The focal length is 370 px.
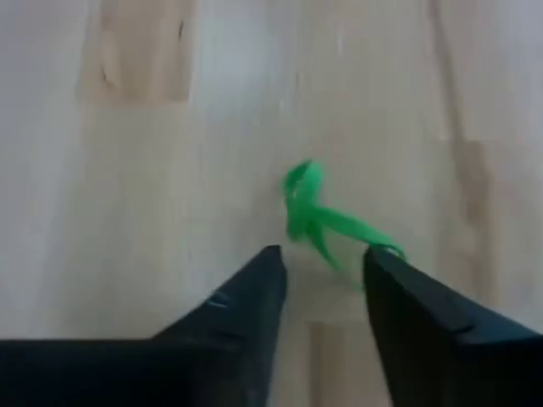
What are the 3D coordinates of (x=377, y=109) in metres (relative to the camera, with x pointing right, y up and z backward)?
(0.041, 0.036, -0.139)

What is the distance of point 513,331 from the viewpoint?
0.058 metres

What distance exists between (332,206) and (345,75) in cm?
5.4

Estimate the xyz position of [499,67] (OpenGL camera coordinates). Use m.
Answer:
(0.092, 0.055, -0.142)

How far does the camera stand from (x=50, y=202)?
0.437 ft

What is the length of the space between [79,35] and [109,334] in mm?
116

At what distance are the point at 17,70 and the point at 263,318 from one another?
5.68 inches

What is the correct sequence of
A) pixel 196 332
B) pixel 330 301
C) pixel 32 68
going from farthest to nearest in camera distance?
pixel 32 68 > pixel 330 301 > pixel 196 332

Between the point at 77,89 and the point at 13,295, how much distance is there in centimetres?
7.7

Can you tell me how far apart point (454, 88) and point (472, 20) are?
0.035 m

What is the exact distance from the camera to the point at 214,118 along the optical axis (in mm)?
140

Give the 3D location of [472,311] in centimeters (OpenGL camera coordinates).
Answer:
(3.7, -2.0, -6.5)

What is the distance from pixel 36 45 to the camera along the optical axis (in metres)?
0.150

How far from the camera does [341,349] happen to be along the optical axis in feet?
0.385

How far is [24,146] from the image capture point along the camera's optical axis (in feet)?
0.456

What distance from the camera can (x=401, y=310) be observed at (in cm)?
7.7

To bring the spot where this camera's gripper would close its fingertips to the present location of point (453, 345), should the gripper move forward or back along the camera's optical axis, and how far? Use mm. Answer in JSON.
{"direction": "back", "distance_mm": 51}

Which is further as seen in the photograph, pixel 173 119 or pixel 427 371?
pixel 173 119

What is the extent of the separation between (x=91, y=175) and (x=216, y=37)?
0.237 feet

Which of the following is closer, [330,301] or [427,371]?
[427,371]

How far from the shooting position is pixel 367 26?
0.149 m

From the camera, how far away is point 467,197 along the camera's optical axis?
12.9cm

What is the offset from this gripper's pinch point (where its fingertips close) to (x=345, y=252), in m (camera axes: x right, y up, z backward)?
(0.008, 0.001, -0.017)

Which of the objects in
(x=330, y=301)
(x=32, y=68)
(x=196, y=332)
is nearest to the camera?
(x=196, y=332)

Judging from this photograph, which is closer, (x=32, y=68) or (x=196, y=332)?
(x=196, y=332)

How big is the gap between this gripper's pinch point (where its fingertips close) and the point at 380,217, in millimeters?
32

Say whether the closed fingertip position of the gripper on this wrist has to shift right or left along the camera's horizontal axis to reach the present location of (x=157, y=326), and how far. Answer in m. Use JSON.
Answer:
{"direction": "left", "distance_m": 0.054}
